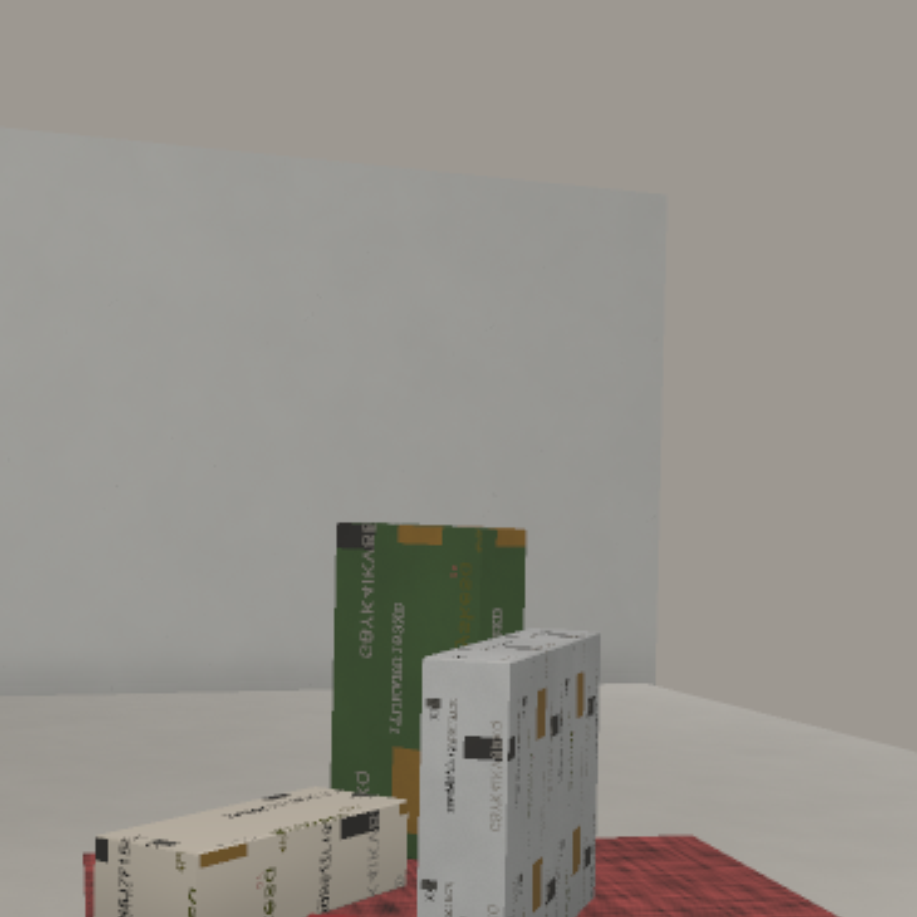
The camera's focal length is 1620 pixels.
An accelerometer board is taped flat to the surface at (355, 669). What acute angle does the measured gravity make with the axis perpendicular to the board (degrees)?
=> about 90 degrees
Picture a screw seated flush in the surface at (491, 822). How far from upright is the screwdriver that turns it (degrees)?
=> about 90 degrees
